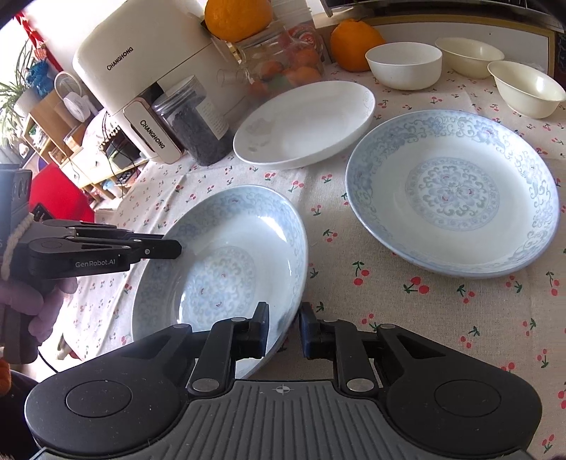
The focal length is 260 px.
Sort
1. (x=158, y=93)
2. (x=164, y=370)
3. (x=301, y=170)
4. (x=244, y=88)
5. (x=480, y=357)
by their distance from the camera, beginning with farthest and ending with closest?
(x=244, y=88)
(x=158, y=93)
(x=301, y=170)
(x=480, y=357)
(x=164, y=370)

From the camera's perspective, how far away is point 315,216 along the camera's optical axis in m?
0.233

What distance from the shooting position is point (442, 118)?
20.6cm

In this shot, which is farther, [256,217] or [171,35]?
[171,35]

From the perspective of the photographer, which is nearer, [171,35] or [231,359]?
[231,359]

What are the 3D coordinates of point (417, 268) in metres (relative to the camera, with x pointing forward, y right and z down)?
(0.169, 0.094, 0.017)

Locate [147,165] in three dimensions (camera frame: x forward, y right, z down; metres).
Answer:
(0.497, -0.295, -0.172)

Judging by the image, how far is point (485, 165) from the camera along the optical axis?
0.179 meters

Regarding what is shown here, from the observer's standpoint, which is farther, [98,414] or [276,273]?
[276,273]

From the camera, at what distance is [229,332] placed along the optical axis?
8.5cm

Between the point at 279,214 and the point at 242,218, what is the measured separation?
42 millimetres

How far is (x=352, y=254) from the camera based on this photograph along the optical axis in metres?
0.196

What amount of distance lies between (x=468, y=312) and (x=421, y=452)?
140mm

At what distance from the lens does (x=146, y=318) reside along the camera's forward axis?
0.183m

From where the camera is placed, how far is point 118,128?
76.7 cm

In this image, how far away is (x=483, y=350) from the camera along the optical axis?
0.390 ft

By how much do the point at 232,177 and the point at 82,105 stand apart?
127.3cm

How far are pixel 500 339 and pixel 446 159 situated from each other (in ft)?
0.531

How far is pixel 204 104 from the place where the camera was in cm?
30.7

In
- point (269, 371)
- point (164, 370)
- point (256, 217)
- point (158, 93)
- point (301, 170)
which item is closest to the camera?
point (164, 370)

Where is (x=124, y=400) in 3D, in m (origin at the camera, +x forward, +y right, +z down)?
(0.044, -0.036, 0.035)

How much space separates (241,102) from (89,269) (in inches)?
14.72

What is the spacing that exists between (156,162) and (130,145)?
56.4 centimetres
